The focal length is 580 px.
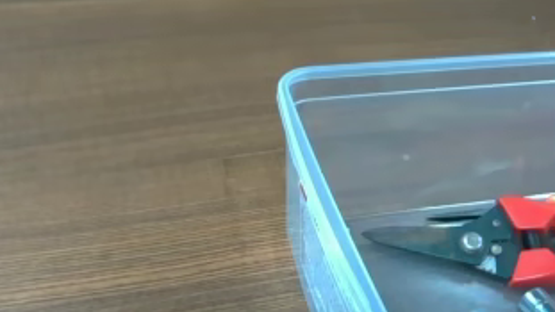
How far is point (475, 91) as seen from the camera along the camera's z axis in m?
0.318

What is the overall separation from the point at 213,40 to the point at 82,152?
0.186 meters

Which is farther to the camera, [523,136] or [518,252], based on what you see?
[523,136]

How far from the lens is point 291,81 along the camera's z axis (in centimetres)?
27.7

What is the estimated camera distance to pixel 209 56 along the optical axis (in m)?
0.499

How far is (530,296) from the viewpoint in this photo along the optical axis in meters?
0.298

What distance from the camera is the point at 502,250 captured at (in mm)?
315

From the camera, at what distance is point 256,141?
406 millimetres

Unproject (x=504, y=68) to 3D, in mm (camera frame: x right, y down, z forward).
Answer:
(121, -46, 313)

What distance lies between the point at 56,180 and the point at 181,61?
6.74 inches

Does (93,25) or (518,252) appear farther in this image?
(93,25)

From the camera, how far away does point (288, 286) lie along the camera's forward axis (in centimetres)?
30.6

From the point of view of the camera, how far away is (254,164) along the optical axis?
38.6 cm

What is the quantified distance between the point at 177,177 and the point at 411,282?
6.24 inches

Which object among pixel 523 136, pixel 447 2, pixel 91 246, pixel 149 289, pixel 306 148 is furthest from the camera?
pixel 447 2

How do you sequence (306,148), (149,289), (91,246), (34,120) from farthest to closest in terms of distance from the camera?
1. (34,120)
2. (91,246)
3. (149,289)
4. (306,148)

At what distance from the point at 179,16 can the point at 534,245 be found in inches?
15.08

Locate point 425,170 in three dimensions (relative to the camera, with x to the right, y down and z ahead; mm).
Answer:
(88, 9, 347)

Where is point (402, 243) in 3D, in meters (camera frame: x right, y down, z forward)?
(0.071, 0.050, 0.331)

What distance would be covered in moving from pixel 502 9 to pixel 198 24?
12.47 inches

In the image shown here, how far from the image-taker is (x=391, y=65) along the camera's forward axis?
0.979ft

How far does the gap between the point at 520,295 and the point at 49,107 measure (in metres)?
0.338

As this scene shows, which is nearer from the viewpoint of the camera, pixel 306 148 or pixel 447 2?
pixel 306 148
